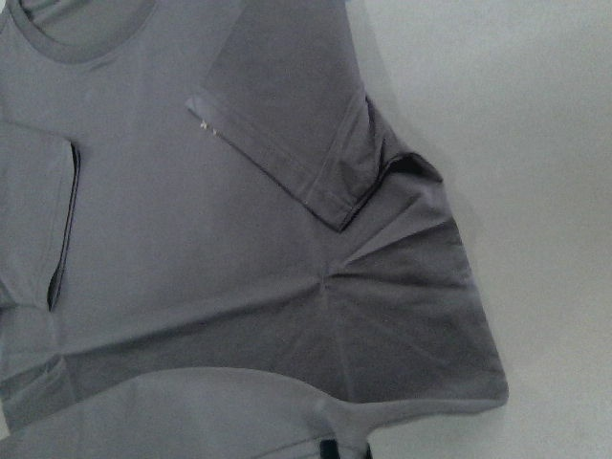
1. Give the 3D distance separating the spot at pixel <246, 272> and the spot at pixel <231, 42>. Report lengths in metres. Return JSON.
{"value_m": 0.191}
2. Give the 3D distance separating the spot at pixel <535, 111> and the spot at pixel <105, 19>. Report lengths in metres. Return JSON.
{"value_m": 0.379}
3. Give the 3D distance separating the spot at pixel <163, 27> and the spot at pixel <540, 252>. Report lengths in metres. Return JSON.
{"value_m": 0.356}
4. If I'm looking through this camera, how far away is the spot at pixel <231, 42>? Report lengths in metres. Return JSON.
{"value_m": 0.367}
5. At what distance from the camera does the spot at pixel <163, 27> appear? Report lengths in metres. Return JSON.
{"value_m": 0.390}
